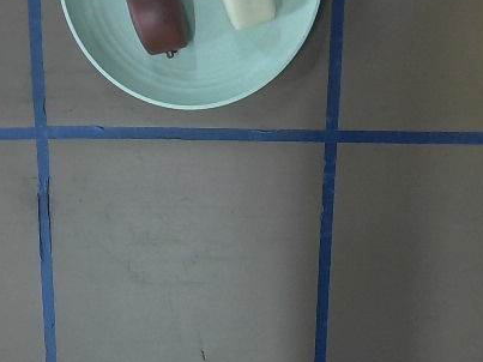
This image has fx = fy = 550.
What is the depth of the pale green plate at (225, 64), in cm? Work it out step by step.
Physical size ≈ 18.7 cm
Edge pixels: (66, 17), (314, 17)
Size in the image = 314 - 66 = 248 px
Distance from the camera = focal length × physical size / size in the image = 550 × 18.7 / 248 = 41.5 cm
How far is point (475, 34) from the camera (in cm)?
42.7
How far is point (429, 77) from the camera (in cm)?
43.6
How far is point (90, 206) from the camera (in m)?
0.473
